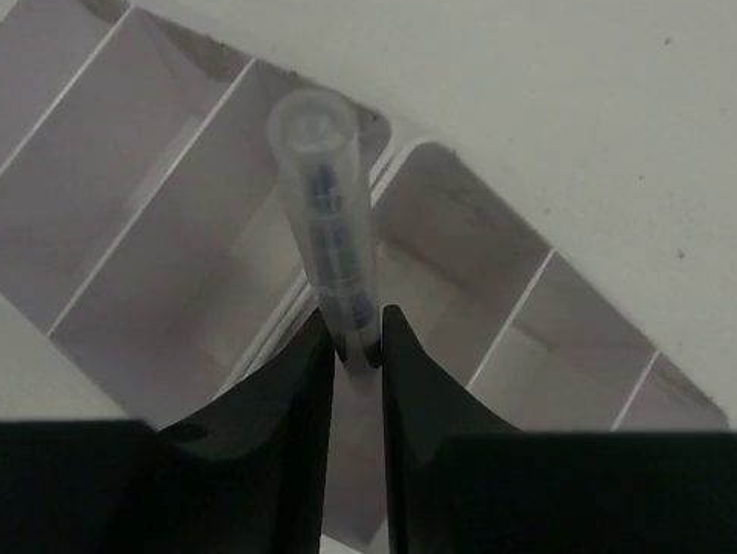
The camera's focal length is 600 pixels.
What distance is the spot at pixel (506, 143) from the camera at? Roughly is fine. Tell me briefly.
Estimated at 28 centimeters.
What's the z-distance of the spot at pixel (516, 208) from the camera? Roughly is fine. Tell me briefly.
About 28 centimeters.
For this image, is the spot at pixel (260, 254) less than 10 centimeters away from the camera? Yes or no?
no
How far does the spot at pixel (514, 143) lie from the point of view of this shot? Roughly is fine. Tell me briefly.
Close to 28 centimeters.
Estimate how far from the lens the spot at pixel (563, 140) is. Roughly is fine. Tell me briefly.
I'd say 28 centimeters.
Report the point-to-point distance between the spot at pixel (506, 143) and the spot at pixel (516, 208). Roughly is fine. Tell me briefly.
Approximately 3 centimeters.
